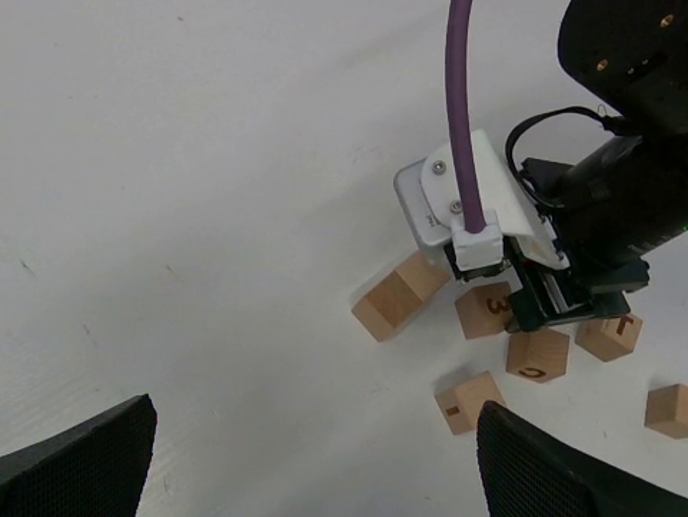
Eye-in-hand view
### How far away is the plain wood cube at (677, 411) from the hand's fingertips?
351 millimeters

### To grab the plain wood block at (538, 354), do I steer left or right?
right

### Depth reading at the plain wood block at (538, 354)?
380 millimeters

